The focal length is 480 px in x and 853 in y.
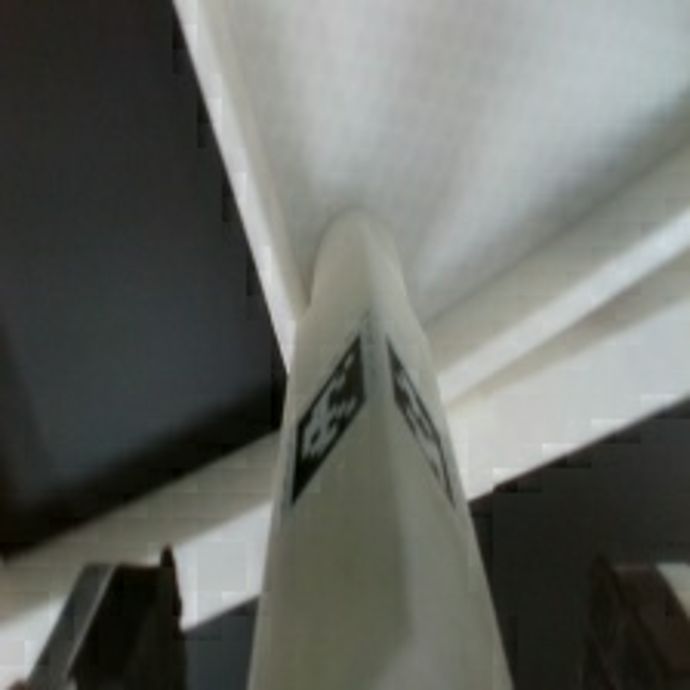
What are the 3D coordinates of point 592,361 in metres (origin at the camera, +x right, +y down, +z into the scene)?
(0.082, 0.004, 0.164)

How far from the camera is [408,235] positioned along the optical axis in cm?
18.1

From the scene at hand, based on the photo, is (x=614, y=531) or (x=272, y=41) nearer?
(x=272, y=41)

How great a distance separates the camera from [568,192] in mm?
179

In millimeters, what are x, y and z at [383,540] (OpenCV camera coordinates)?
(5, 16, 67)

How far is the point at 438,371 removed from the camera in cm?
16.8

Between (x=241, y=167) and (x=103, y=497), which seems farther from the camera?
(x=103, y=497)

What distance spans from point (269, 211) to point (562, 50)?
0.105 meters

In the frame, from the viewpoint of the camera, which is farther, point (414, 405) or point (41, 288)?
point (41, 288)

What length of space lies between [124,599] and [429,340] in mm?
125

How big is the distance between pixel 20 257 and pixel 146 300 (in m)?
0.046

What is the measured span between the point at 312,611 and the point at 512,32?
14.0 cm

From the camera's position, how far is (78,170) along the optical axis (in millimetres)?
175

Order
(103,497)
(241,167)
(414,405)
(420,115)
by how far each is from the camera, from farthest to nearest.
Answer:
(103,497) > (420,115) > (241,167) > (414,405)

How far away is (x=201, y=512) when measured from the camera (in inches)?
7.25

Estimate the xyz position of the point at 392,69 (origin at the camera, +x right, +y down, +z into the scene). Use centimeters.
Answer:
(1.5, -5.3, 16.8)

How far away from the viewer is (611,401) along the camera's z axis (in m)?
0.167

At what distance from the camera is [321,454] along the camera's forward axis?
94 mm

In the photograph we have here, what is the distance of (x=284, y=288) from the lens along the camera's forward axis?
0.518ft

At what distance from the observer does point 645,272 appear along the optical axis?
0.164 m

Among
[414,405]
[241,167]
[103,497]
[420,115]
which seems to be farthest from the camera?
[103,497]

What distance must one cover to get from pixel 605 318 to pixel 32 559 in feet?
0.755

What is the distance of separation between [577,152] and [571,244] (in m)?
0.019
